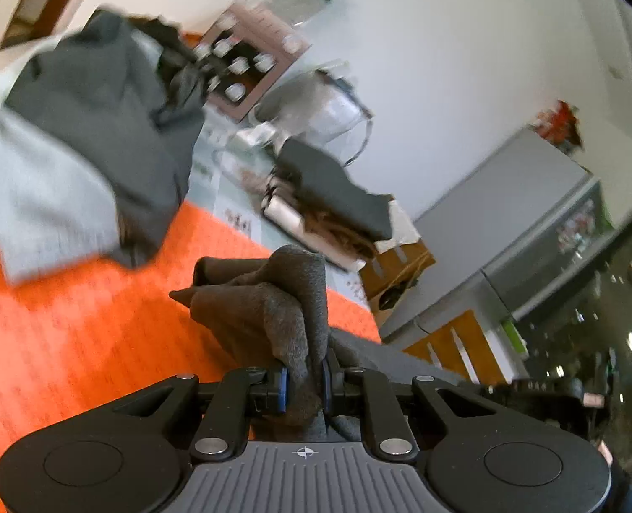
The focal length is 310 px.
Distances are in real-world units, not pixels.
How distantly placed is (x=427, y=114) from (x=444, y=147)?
0.668 feet

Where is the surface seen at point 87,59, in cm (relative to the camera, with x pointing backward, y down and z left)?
(-24.6, -24.6, 26.8)

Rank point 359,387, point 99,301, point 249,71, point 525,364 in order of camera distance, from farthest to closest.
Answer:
point 525,364 > point 249,71 > point 99,301 > point 359,387

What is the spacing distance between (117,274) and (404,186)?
1.416 m

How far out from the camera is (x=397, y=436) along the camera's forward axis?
0.061 meters

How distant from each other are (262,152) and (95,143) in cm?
66.3

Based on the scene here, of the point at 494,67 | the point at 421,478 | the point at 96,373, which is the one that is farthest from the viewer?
the point at 494,67

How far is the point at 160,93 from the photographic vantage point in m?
0.346

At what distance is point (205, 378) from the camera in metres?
0.294

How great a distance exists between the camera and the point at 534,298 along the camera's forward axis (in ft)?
4.998

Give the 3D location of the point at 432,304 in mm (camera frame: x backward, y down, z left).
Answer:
(-1381, 214, -543)

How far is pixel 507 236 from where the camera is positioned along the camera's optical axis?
4.016 feet

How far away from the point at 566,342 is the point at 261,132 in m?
1.901

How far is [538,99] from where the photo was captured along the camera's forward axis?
1.220 metres

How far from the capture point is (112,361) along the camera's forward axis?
0.745 feet

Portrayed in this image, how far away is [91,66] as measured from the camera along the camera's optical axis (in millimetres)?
252

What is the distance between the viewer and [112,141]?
10.90 inches

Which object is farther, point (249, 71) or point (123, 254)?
point (249, 71)

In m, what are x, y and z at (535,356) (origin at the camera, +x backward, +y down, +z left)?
(-1.452, 0.552, -1.299)

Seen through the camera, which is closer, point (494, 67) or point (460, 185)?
point (494, 67)

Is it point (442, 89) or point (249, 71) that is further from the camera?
point (442, 89)

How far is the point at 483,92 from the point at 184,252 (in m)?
1.480

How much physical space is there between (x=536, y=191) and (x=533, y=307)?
0.804 meters
